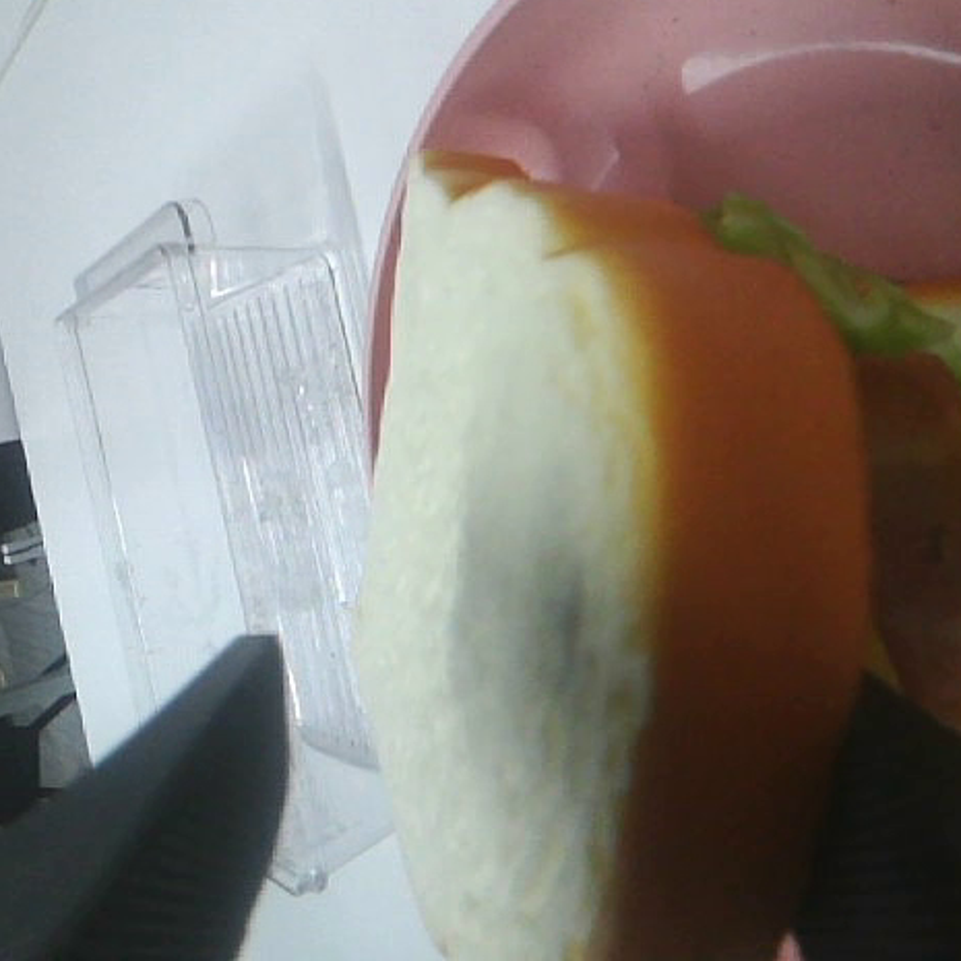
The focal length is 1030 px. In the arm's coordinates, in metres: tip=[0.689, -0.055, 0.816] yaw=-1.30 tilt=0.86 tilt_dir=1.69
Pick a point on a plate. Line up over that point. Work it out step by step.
Plate: pixel (949, 122)
Spot straight below the gripper: (494, 696)
Offset right in the picture ≈ 0.013 m
Offset up in the picture ≈ 0.066 m
Picture right, in the arm's axes = (cos(yaw), sin(yaw)) = (cos(-1.30), sin(-1.30)) = (0.267, -0.964)
Picture up, in the arm's axes = (-sin(yaw), cos(yaw)) = (0.964, 0.267)
Move = offset right · picture right + offset up · picture up = 0.013 · (0.267, -0.964) + 0.066 · (0.964, 0.267) = (0.067, 0.005) m
Target = tip + move = (0.689, -0.055) + (0.067, 0.005) = (0.756, -0.050) m
Length of the move = √(0.067² + 0.005²) = 0.067 m
Lined up before the move (within 0.02 m)? 0.067 ≥ 0.02, so no
